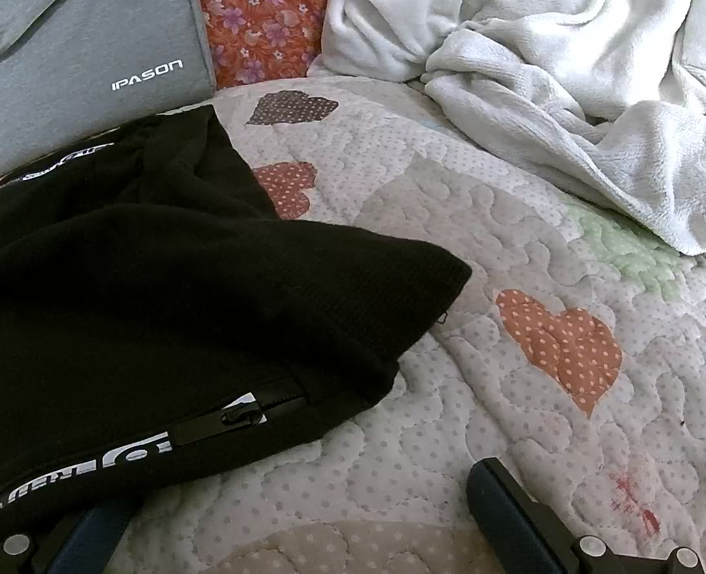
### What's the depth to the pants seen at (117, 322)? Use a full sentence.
In this image, the depth of the pants seen at (117, 322) is roughly 113 millimeters.

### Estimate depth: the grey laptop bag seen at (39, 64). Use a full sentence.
The range from the camera to the grey laptop bag seen at (39, 64) is 251 millimeters.

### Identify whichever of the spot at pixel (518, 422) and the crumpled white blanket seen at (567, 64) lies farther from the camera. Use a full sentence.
Between the spot at pixel (518, 422) and the crumpled white blanket seen at (567, 64), the object deeper in the scene is the crumpled white blanket seen at (567, 64).

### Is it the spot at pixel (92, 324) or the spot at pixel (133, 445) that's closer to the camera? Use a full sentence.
Of the spot at pixel (92, 324) and the spot at pixel (133, 445), the camera is closer to the spot at pixel (133, 445).

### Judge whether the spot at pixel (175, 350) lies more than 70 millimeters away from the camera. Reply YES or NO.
YES.

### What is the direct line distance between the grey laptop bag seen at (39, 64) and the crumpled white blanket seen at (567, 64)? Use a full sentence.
In the real scene, the grey laptop bag seen at (39, 64) and the crumpled white blanket seen at (567, 64) are separated by 465 millimeters, point to point.

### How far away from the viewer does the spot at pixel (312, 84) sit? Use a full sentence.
The spot at pixel (312, 84) is at a depth of 353 millimeters.

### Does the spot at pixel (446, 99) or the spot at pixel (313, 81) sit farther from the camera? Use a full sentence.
When the spot at pixel (446, 99) and the spot at pixel (313, 81) are compared by camera distance, the farther is the spot at pixel (313, 81).

